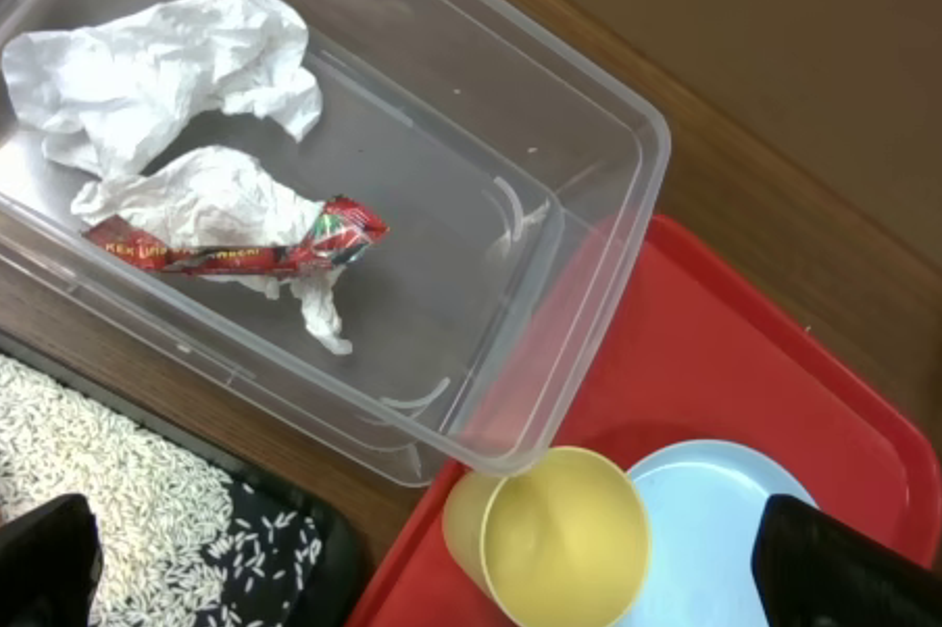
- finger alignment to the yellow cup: 6 cm to the right, 18 cm down
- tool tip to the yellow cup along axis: 17 cm
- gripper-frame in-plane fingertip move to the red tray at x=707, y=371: 17 cm to the right, 15 cm down
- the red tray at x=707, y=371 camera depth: 41 cm
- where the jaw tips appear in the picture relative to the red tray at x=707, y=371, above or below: below
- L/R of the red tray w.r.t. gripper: right
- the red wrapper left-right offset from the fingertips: 4 cm to the left
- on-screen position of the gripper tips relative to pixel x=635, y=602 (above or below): above
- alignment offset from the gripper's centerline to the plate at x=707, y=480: 16 cm to the right, 20 cm down
